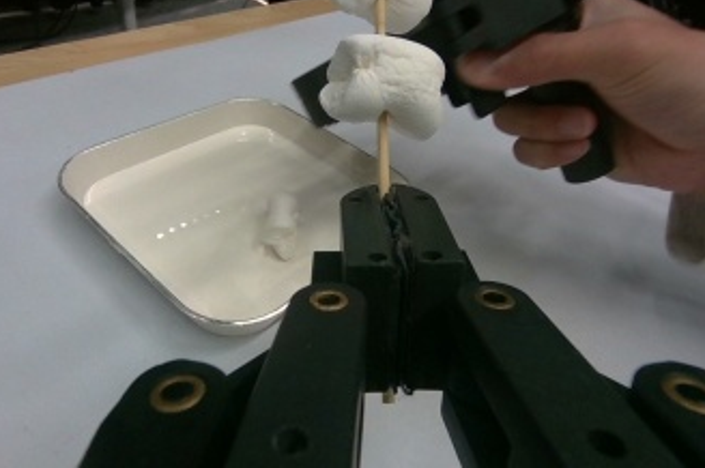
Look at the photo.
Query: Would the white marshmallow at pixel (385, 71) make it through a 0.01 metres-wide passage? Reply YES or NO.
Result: NO
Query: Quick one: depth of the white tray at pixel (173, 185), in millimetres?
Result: 266 millimetres
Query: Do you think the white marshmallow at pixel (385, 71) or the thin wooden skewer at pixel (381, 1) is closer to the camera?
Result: the white marshmallow
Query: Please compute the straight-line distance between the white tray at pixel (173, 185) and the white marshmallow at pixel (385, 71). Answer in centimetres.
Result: 18.0 centimetres
